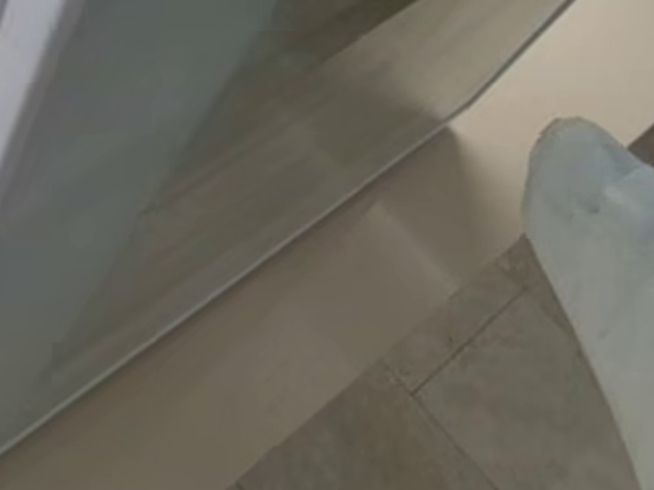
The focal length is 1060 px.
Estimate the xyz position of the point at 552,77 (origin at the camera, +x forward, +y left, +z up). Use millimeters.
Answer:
(668, -125, 99)

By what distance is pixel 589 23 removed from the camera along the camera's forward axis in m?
0.714

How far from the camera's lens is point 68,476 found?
39.8 centimetres

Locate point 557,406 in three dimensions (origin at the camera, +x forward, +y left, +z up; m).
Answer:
(1.837, -0.347, -0.255)

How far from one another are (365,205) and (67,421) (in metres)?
0.200

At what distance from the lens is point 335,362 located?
48.8 centimetres

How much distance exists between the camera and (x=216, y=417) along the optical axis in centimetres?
44.5

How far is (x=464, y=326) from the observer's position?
179.2cm

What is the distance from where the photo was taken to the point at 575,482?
1.792 metres

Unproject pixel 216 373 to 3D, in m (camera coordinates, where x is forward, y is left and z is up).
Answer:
(0.455, 0.048, -0.055)

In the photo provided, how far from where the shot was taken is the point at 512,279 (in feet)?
6.196

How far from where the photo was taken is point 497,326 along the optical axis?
1.838 m

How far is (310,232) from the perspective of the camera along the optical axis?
0.519 m
